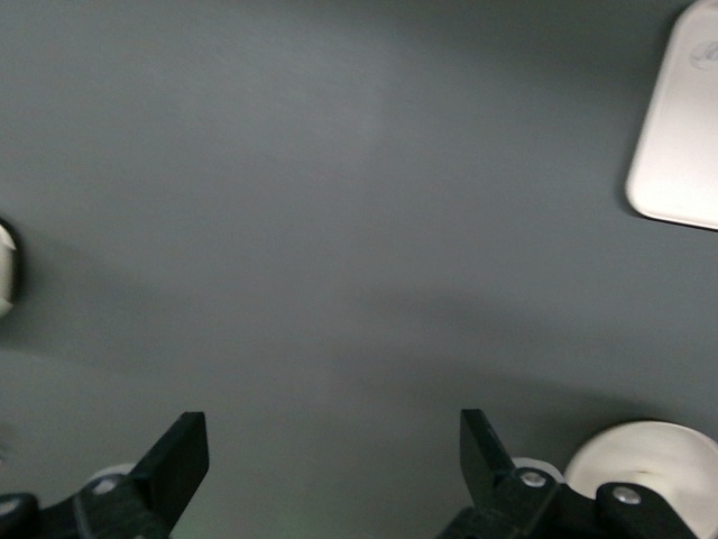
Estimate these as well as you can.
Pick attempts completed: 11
**Question:** Is the surface at (239, 162) less than 100 cm out from the lens?
**Answer:** yes

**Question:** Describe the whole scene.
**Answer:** A mostly empty grey surface fills the view, with soft shadows across it. A pale, flat object with rounded corners is partly in view at the top right, a round whitish object is at the bottom right, and part of another pale object shows at the left edge. Two black gripper fingers with metal screws reach in from the bottom.

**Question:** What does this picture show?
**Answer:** It shows a plain grey surface with a few pale objects near its edges and two black gripper fingers at the bottom.

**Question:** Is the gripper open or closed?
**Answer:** The gripper is open.

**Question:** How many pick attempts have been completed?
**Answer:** 11 pick attempts have been completed.

**Question:** Distance of the surface at (21, 414) from the lens? Report lengths in centimetres.
**Answer:** ~59.6 cm

